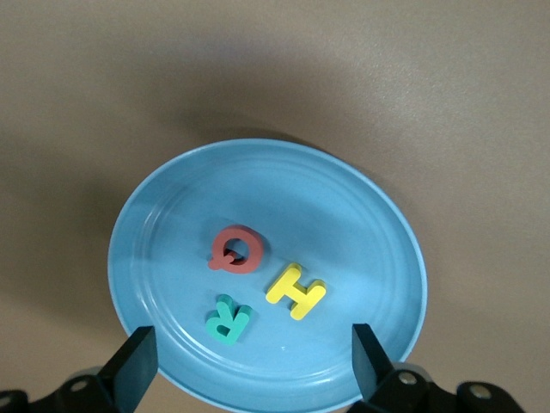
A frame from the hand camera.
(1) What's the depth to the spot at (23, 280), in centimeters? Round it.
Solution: 25
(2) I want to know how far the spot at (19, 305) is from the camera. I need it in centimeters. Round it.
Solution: 26
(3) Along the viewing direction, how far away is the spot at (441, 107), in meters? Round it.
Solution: 0.18
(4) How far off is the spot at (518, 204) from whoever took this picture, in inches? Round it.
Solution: 7
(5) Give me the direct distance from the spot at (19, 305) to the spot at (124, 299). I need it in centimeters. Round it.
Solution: 11
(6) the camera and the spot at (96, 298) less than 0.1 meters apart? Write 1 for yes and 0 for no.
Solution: 0
